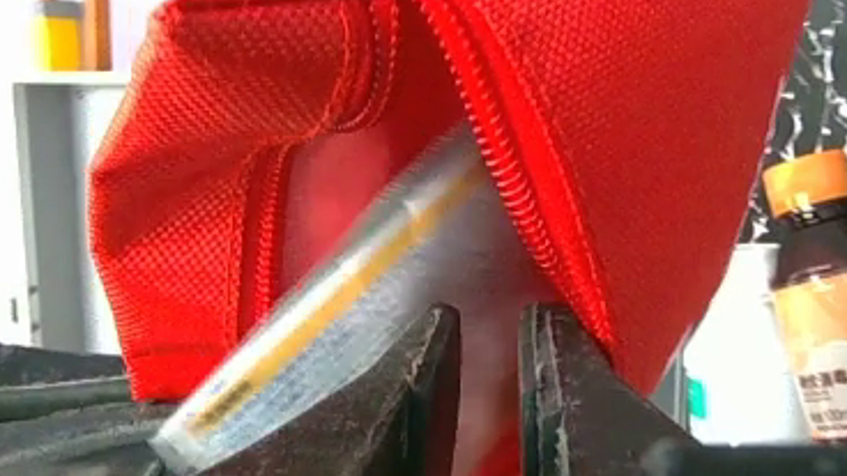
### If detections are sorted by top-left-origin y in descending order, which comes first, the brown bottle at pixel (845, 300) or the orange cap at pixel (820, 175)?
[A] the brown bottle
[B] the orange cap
[A] the brown bottle

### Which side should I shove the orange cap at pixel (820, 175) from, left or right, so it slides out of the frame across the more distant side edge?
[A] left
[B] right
[B] right

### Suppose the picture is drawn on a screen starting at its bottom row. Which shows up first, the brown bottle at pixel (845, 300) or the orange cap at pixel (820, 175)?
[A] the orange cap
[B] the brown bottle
[B] the brown bottle

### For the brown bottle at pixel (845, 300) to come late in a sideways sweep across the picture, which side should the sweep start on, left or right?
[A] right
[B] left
[B] left

